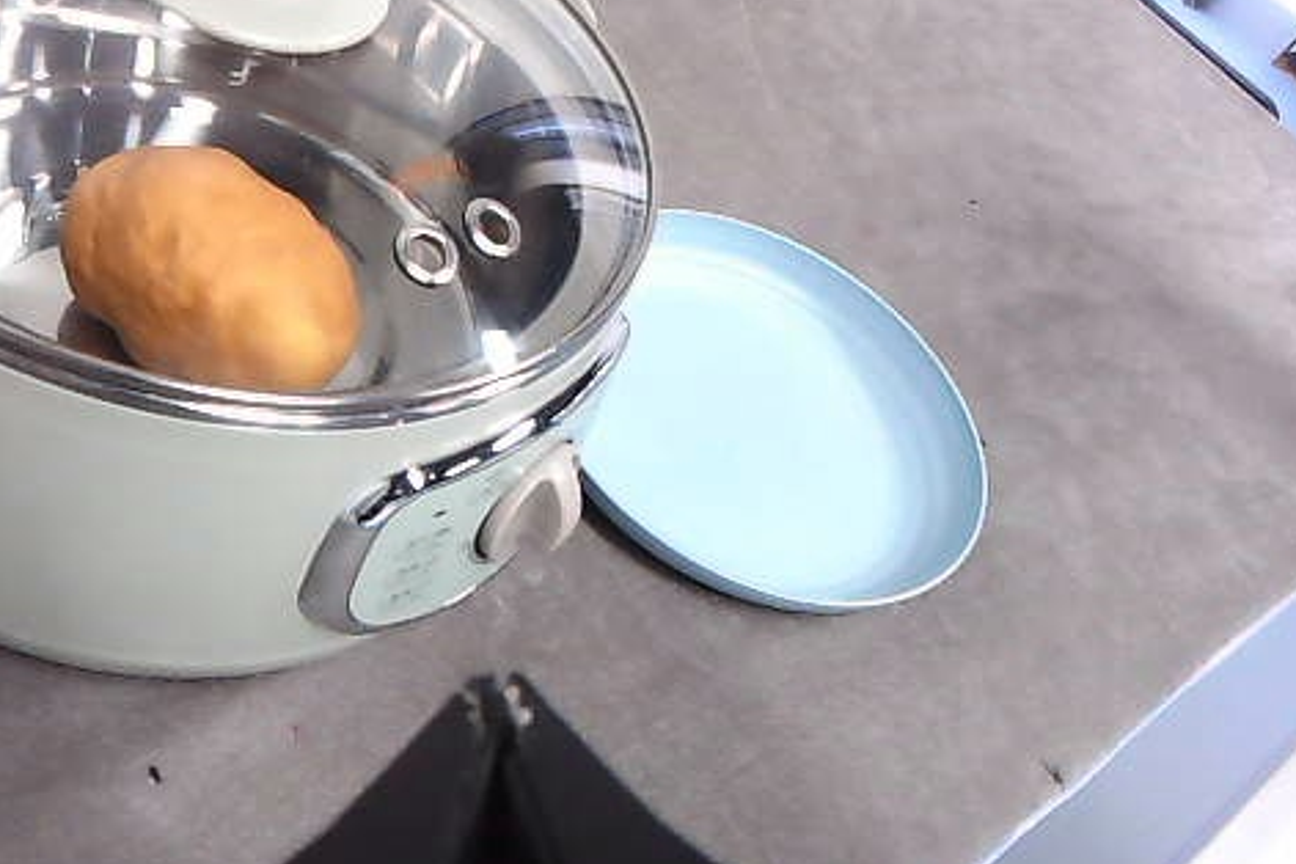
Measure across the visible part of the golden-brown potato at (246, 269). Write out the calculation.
True size ≈ 8.3 cm
Edge pixels: (61, 269), (356, 269)
Size in the image = 356 - 61 = 295 px
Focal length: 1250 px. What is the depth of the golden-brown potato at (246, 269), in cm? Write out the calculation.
Distance from the camera = focal length * true size / size in the image = 1250 * 8.3 / 295 = 35.2 cm
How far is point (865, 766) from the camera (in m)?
0.43
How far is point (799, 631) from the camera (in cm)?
45.4
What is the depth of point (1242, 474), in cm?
60.2
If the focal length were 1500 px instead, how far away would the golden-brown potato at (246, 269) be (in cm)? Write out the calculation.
Distance from the camera = focal length * true size / size in the image = 1500 * 8.3 / 295 = 42.2 cm
